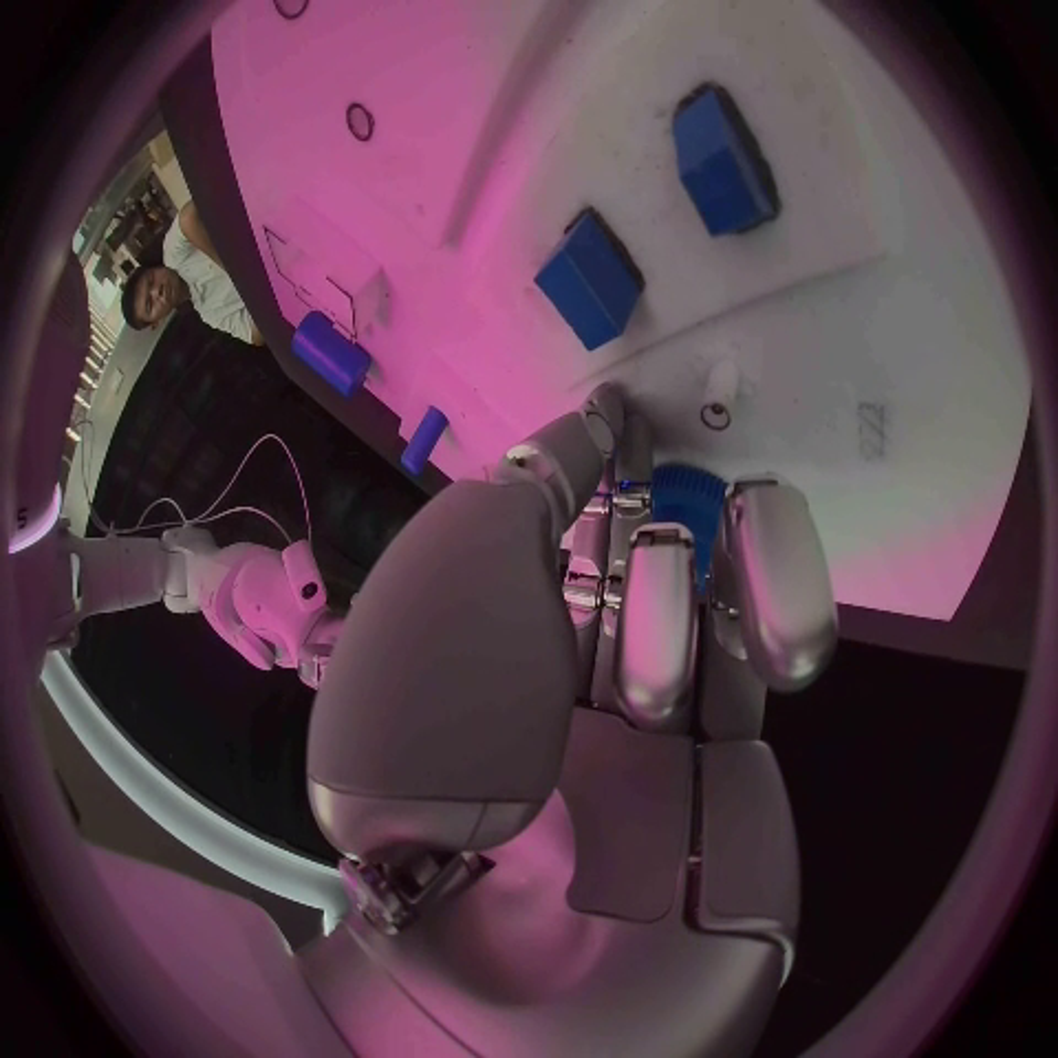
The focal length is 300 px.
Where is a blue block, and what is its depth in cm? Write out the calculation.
Pixel: (594, 281)
Opposite edges: (562, 242), (624, 322)
Apparent span = sqrt((624 - 562)**2 + (322 - 242)**2) = 101 px
Real span ~ 2.0 cm
Distance = focal length * real span / apparent span = 300 * 2.0 / 101 = 5.9 cm
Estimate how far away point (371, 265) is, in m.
0.11
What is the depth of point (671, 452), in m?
0.12
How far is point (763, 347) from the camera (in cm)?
6.3
